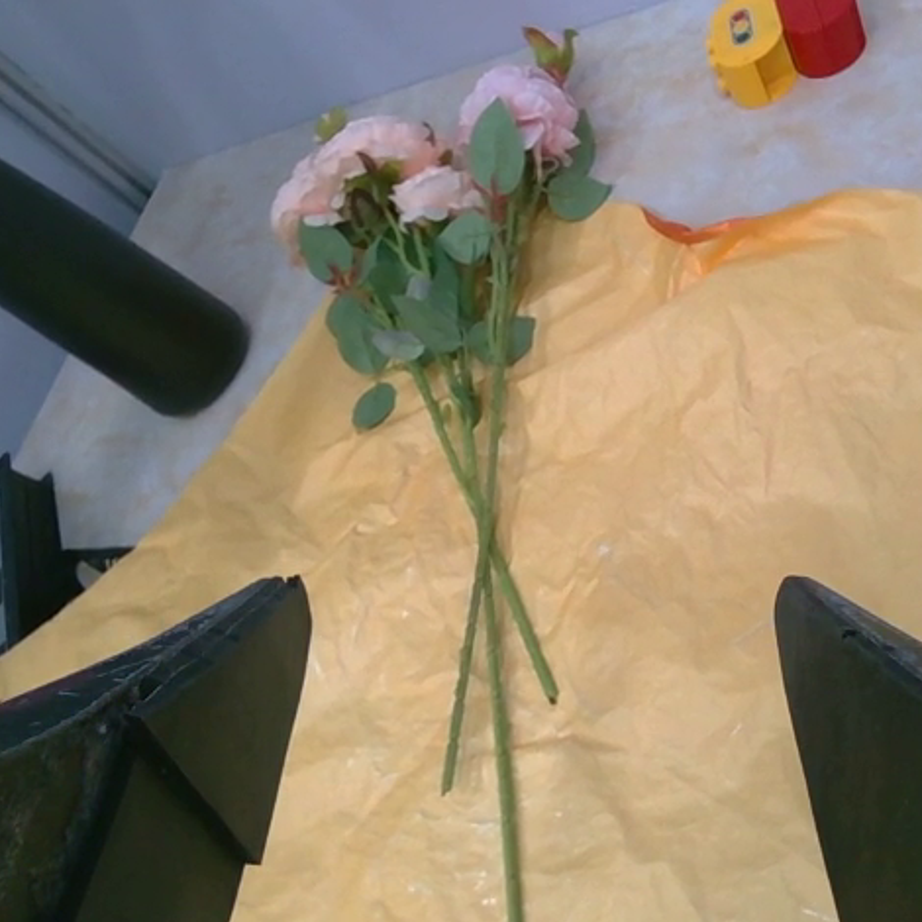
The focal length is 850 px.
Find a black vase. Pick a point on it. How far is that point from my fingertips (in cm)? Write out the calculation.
Where the fingertips would meet: pixel (534, 593), depth ≈ 14.9 cm
Black vase: pixel (34, 254), depth ≈ 51.9 cm
Forward = object depth - fingertip depth = 51.9 - 14.9 = 37.0 cm
Right of the fingertips ≈ -31.9 cm
Down from the fingertips ≈ -15.8 cm
Distance = sqrt(forward^2 + right^2 + down^2) = sqrt(37.0^2 + (-31.9)^2 + (-15.8)^2) = 51.3 cm
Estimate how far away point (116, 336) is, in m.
0.57
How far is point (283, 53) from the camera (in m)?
0.70
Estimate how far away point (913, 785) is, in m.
0.09
